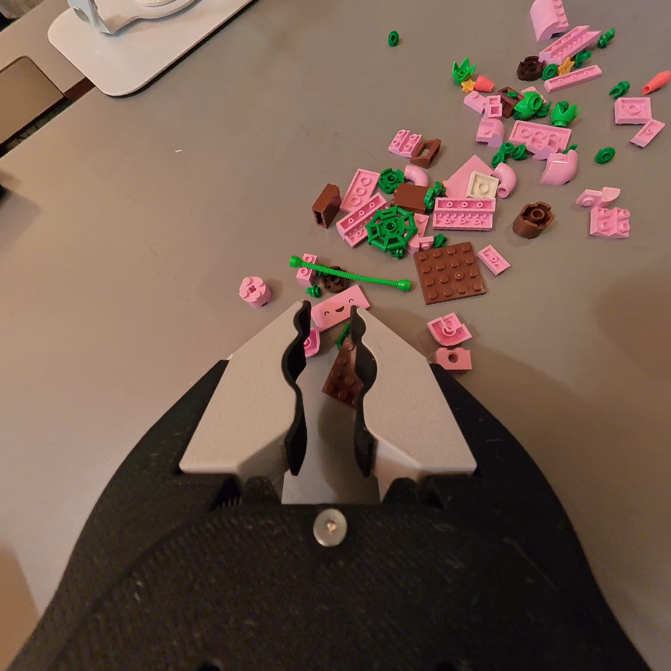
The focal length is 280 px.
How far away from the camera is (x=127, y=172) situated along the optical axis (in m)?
0.218

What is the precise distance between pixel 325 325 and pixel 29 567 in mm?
201

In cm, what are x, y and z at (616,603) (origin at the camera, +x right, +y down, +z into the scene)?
(11.3, 10.8, 11.3)

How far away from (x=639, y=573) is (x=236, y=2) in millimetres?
465

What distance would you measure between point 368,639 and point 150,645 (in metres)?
0.030

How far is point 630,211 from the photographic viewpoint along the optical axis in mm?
155

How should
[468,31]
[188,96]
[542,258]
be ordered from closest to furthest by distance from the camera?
1. [542,258]
2. [468,31]
3. [188,96]

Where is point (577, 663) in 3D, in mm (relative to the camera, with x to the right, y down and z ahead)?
(32, 43, 37)

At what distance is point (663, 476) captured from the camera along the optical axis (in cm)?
12.2

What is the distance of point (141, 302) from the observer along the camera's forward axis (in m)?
0.184

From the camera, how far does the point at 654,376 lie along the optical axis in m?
0.132

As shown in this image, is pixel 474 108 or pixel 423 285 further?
pixel 474 108

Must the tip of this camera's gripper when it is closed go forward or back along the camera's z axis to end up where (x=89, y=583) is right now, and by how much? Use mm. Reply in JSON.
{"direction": "back", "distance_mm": 106}

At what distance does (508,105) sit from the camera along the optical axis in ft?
0.585

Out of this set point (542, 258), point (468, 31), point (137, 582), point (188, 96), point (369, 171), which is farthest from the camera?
point (188, 96)

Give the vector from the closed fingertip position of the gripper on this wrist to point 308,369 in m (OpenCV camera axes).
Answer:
(-0.015, 0.034, 0.004)

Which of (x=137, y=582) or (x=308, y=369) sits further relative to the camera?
(x=308, y=369)

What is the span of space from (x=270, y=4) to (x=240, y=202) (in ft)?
0.683

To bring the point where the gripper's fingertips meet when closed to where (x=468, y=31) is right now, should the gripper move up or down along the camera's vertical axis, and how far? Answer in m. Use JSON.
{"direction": "up", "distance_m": 0.209}

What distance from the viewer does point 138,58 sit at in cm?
24.8

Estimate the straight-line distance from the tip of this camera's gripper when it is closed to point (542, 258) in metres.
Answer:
0.118

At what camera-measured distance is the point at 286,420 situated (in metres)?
0.075

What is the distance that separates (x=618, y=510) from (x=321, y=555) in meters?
0.149

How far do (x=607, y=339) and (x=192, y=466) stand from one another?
0.186 meters

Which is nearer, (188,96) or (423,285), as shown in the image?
(423,285)

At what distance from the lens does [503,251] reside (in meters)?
0.159

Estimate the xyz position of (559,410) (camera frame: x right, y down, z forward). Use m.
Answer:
(0.107, 0.036, 0.134)
